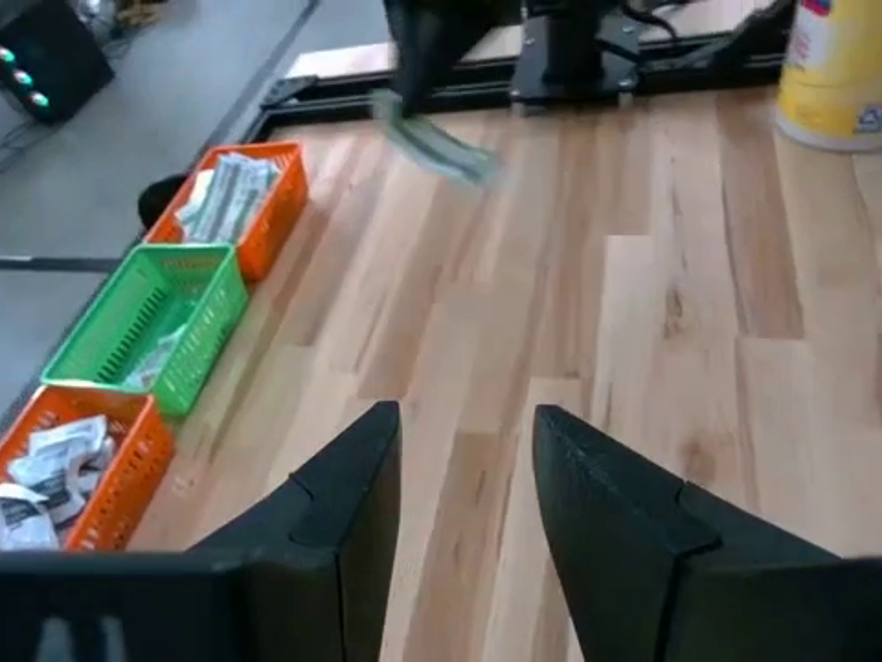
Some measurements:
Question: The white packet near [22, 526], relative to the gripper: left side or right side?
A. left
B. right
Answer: A.

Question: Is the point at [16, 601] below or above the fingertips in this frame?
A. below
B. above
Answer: A.

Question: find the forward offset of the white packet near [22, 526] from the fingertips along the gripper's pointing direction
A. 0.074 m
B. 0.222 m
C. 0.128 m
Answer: B.

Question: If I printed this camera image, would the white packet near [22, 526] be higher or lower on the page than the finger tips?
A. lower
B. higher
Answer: A.

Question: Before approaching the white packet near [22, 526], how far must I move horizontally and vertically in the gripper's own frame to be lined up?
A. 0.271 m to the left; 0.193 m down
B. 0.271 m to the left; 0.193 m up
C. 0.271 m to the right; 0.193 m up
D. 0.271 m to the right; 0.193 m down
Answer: A.

